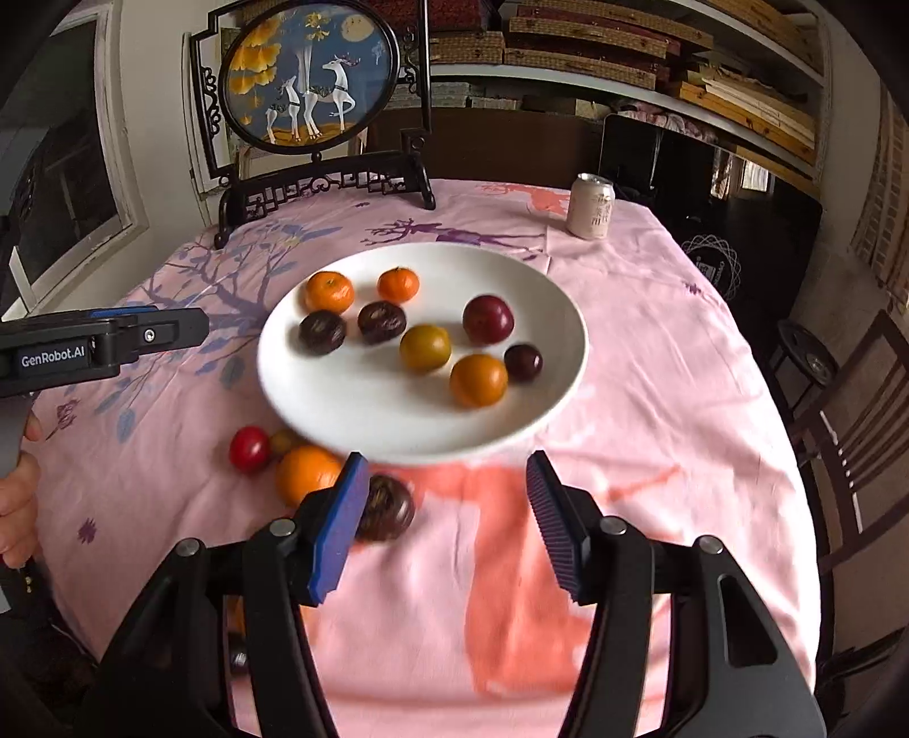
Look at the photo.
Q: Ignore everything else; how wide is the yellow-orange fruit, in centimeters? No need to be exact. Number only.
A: 4
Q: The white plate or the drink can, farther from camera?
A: drink can
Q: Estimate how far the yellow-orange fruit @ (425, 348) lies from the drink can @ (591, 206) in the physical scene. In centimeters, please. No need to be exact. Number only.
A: 35
